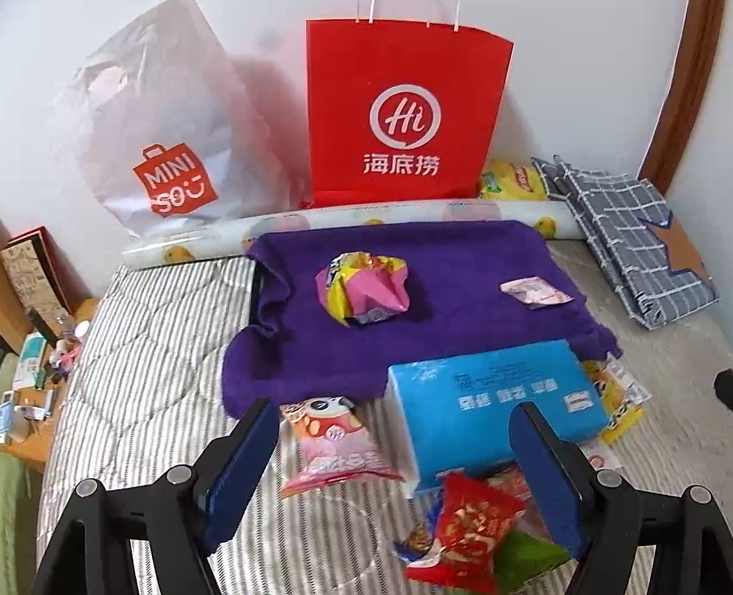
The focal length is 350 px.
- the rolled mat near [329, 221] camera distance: 16.0 in
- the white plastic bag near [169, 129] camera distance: 12.0 in
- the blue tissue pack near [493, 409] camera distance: 8.4 in
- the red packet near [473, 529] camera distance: 6.1 in
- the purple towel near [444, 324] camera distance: 13.5 in
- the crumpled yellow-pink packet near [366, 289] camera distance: 11.7 in
